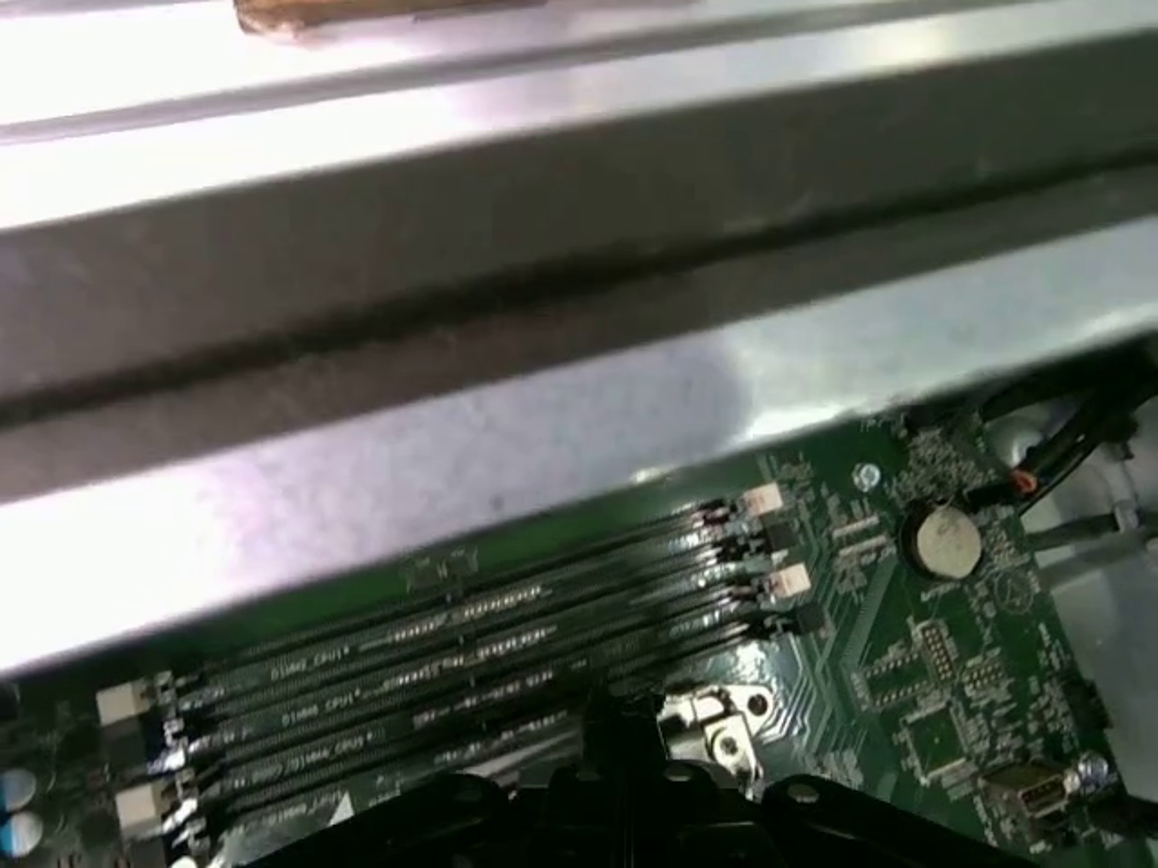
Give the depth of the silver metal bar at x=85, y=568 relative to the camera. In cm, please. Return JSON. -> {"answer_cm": 3.0}
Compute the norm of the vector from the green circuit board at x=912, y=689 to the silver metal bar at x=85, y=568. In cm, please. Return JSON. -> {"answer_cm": 20.8}
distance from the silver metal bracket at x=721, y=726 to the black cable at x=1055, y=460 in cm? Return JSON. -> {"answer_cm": 14.1}
